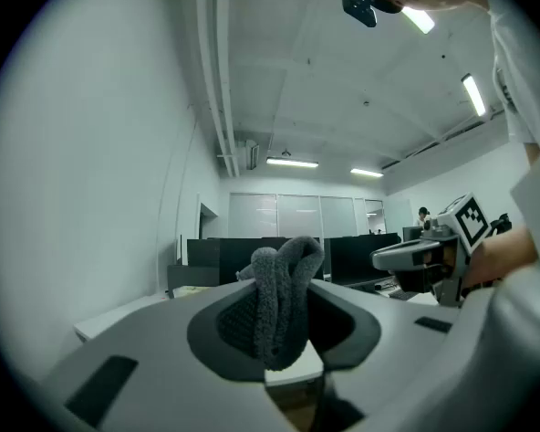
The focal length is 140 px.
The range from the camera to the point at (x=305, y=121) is 2.60 metres.
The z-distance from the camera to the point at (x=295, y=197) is 3.54 metres.
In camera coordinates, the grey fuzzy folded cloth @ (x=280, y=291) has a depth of 0.08 metres.
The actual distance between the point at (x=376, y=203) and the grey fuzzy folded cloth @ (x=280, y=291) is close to 5.31 metres.
